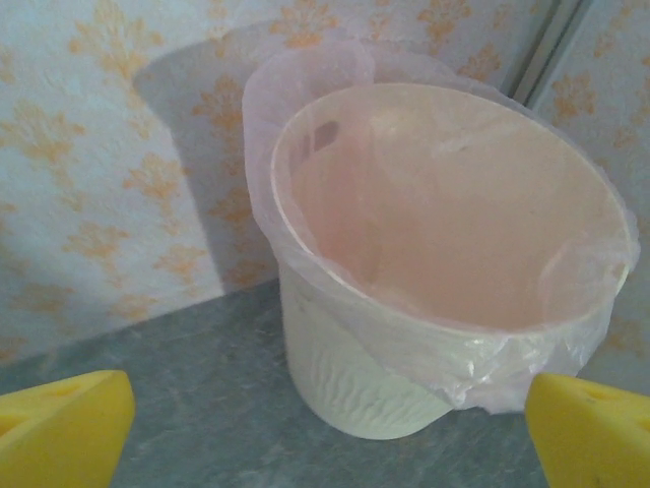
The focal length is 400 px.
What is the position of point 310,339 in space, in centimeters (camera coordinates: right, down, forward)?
(-1.5, 7.9, 31.9)

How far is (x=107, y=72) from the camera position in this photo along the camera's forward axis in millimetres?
285

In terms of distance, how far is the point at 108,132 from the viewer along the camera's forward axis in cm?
31.8

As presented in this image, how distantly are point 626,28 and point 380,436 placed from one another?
47.4cm

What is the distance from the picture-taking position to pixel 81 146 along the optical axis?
1.039ft

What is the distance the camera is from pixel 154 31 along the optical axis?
0.915 feet

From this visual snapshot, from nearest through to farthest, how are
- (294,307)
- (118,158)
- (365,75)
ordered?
1. (294,307)
2. (118,158)
3. (365,75)

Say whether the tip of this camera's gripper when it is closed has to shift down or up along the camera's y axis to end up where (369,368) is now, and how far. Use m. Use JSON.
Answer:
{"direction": "down", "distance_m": 0.058}

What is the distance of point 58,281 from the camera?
406mm

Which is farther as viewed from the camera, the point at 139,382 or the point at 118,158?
the point at 139,382

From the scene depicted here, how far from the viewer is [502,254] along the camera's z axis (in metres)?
0.401

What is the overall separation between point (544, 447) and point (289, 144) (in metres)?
0.254

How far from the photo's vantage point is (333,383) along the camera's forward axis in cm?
34.8

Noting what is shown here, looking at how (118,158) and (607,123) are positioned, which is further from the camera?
(607,123)

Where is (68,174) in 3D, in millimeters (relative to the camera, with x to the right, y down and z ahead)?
(-217, -55, 328)

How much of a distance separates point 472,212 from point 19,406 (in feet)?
1.342

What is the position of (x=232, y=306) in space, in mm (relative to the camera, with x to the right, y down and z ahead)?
(-132, 89, 540)

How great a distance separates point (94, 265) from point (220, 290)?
0.542ft

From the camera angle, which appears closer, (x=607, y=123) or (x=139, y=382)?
(x=607, y=123)

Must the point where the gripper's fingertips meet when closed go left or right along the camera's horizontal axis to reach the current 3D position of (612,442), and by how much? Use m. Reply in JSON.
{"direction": "right", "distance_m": 0.048}

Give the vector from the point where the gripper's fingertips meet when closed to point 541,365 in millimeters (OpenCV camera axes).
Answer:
(118, 34, 126)

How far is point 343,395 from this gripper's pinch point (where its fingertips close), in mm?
285

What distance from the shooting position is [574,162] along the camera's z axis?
32.3 cm

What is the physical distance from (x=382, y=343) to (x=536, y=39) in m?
0.383

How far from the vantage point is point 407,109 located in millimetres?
391

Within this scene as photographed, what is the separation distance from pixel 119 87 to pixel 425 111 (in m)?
0.269

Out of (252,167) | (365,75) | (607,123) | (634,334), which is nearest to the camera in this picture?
(252,167)
